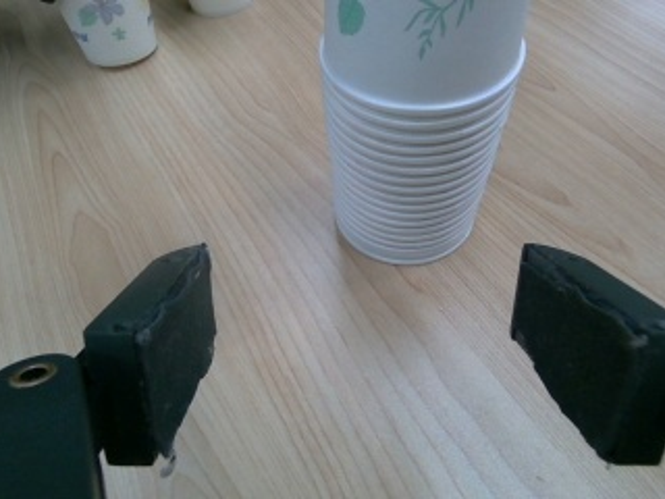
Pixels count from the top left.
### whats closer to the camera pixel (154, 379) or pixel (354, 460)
pixel (154, 379)

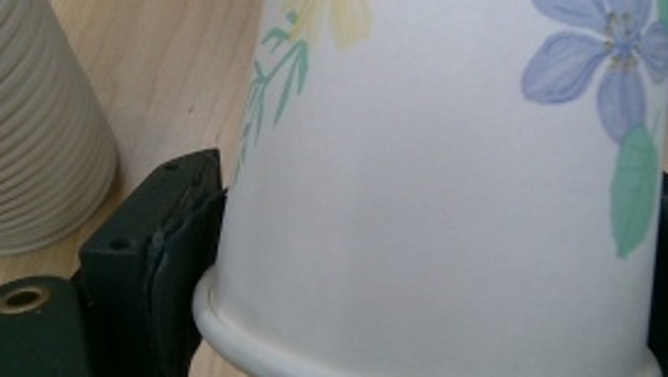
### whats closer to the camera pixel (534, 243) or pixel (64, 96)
pixel (534, 243)

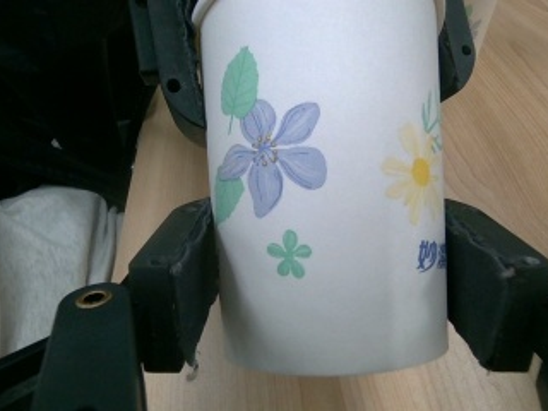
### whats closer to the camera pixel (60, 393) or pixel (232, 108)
pixel (60, 393)

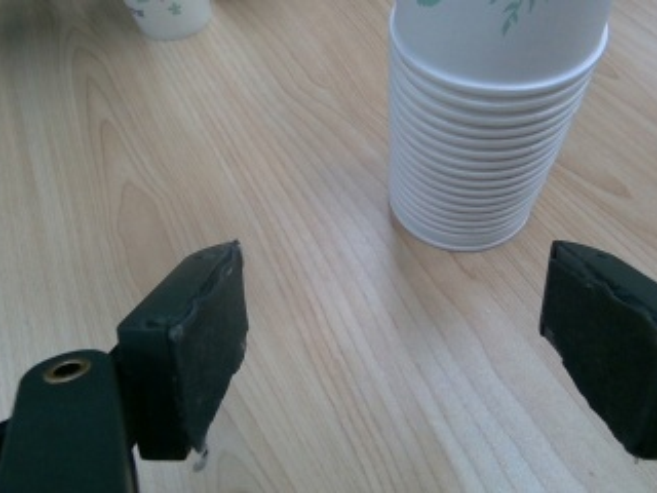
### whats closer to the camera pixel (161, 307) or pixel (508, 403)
pixel (161, 307)

